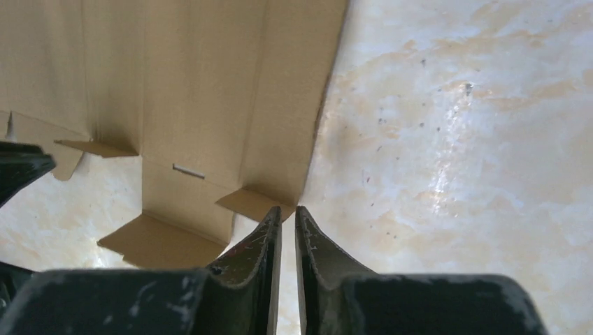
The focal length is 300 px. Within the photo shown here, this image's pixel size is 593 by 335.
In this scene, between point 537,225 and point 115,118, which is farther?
point 115,118

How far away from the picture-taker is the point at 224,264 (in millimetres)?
78

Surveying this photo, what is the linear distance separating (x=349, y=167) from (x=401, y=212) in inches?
1.89

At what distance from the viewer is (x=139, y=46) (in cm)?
21.9

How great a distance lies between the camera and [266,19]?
190 millimetres

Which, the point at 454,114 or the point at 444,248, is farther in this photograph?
the point at 444,248

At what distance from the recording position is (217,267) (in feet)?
0.247

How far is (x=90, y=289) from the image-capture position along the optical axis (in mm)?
32

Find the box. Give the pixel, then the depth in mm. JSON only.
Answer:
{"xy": [196, 84], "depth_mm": 217}

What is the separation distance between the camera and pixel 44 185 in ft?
0.974

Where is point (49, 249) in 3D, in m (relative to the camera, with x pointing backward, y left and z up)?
(-0.329, 0.273, -0.088)

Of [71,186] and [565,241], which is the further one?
[71,186]

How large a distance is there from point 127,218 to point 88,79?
0.126 metres

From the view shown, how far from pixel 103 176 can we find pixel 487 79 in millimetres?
306

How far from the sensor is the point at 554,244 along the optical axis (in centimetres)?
19.0

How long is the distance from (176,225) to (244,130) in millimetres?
114

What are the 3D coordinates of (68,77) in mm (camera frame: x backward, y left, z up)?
(-245, 187, 76)

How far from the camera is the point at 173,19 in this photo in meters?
0.206
